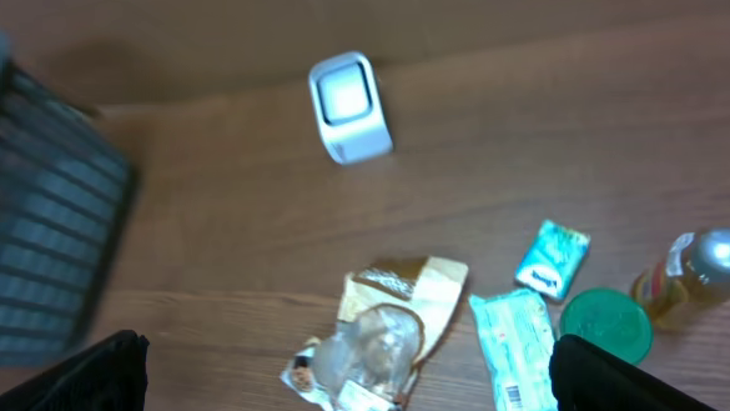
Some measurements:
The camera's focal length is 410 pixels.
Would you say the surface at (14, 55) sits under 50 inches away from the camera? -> yes
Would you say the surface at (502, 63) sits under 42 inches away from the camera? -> yes
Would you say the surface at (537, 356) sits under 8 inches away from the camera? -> no
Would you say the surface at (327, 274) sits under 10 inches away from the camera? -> no
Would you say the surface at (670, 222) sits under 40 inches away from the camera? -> yes
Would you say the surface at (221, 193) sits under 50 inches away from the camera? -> yes
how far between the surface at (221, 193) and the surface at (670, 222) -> About 23.6 inches.
